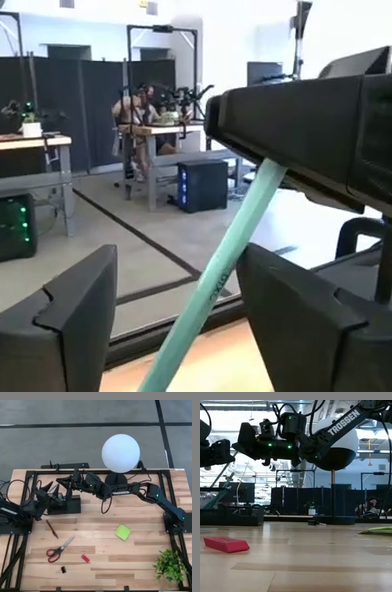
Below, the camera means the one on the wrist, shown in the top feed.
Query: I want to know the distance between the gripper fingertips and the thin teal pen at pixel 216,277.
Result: 1.5 cm
